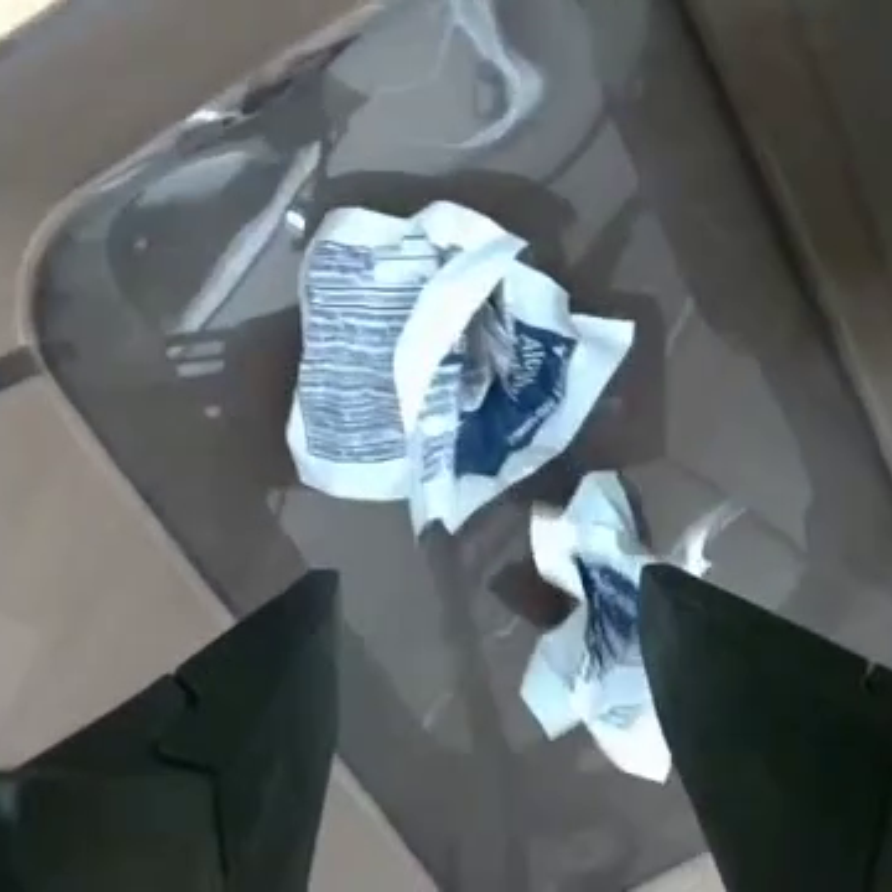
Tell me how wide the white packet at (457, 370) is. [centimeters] Roughly 5 cm.
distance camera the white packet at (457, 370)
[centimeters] I'd estimate 12 cm.
